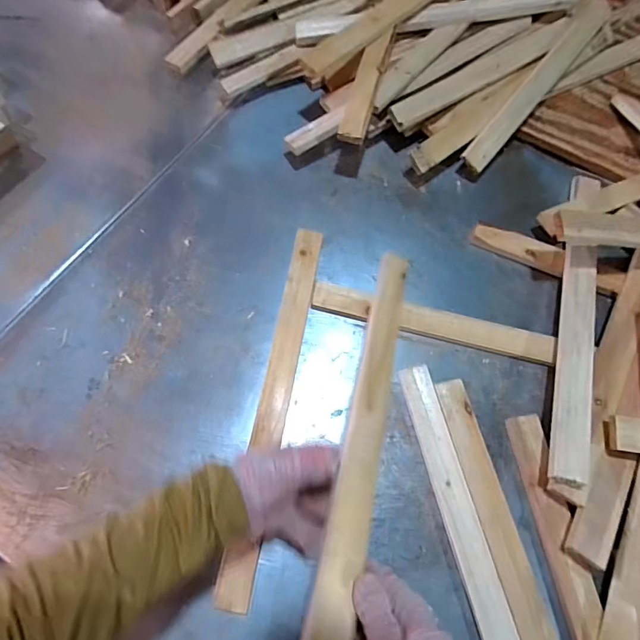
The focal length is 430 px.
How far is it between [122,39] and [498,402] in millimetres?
931

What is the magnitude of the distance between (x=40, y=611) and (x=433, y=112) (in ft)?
2.45

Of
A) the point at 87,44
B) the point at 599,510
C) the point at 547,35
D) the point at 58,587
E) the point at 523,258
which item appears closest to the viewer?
the point at 58,587

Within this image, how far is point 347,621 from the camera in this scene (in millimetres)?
363

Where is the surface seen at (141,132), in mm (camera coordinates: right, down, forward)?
(-301, -317, 726)

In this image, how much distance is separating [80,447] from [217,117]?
0.56m

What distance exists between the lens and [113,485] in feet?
1.70

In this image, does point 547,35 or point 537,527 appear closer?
point 537,527

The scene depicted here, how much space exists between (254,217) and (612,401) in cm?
55.4

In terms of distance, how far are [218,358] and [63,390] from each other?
20.2 centimetres

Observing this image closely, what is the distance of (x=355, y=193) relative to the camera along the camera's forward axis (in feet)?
2.30

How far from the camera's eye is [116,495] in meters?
0.51

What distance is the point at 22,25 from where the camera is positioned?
852 millimetres

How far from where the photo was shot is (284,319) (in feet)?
1.95

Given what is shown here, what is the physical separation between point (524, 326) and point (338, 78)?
0.52 meters

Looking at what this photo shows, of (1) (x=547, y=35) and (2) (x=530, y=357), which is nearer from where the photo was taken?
(2) (x=530, y=357)

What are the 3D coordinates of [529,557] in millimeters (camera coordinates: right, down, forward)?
(248, 282, 510)

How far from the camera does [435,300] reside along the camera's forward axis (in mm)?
655

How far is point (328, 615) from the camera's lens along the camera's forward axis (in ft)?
1.19

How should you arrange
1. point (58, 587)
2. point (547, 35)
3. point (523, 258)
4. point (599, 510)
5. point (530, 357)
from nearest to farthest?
point (58, 587) < point (599, 510) < point (530, 357) < point (523, 258) < point (547, 35)

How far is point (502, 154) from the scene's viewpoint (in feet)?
2.45

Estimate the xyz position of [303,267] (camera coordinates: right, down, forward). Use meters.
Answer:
(-0.025, -0.076, 0.625)

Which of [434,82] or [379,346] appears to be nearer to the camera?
[379,346]
